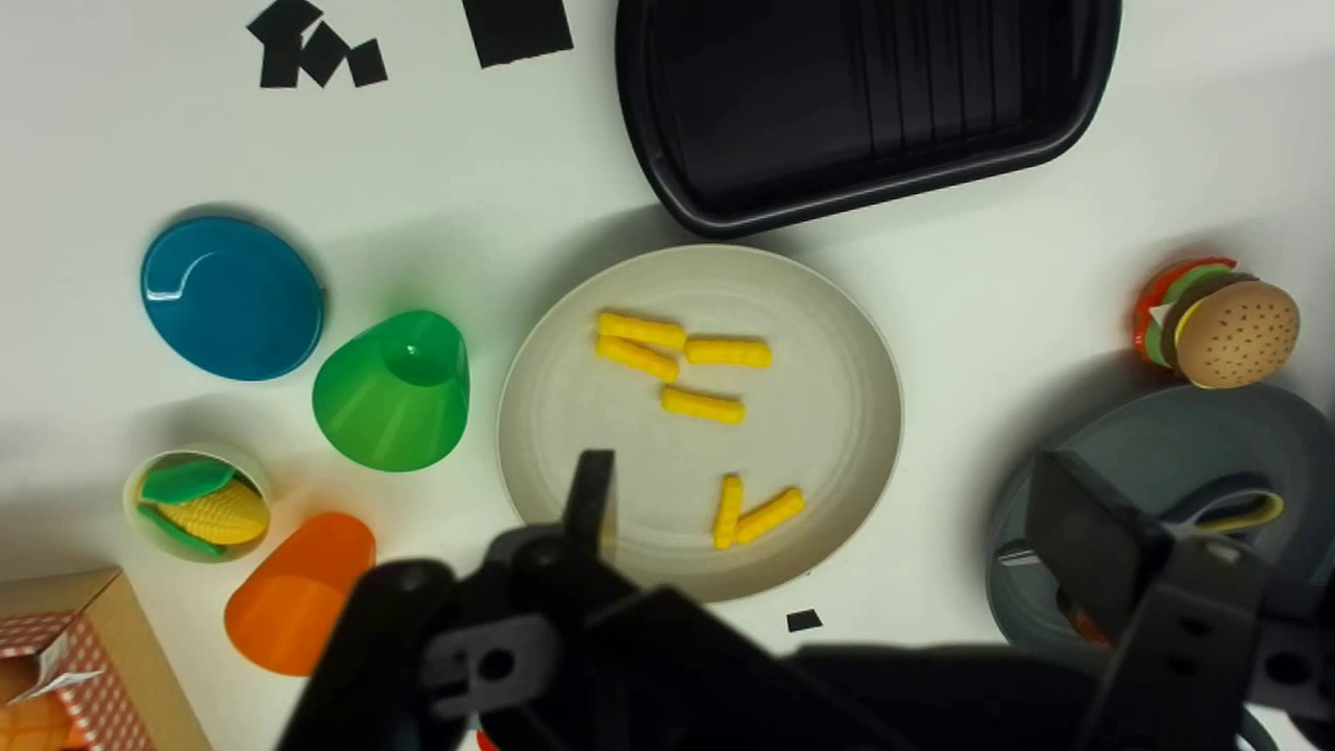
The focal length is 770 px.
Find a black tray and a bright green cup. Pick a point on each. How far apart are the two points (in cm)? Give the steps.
Black tray: at (865, 105), depth: about 41.5 cm
Bright green cup: at (396, 407), depth: about 44.3 cm
Offset in the image plane: about 31.1 cm
Depth offset = 44.3 - 41.5 = 2.8 cm
Distance = sqrt(offset in the image plane^2 + depth offset^2) = sqrt(31.1^2 + 2.8^2) = 31.2 cm
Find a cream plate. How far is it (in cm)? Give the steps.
Location: (833, 417)
Edges: (536, 324), (875, 505)
Span in pixels = sqrt((875 - 536)^2 + (505 - 324)^2) = 384 px
Real span: about 24.5 cm
Distance = focal length * real span / span in pixels = 770 * 24.5 / 384 = 49.1 cm
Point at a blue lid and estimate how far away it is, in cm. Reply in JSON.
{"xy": [232, 296], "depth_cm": 43.1}
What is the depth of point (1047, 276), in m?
0.468
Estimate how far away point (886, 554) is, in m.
0.553
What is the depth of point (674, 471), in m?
0.506
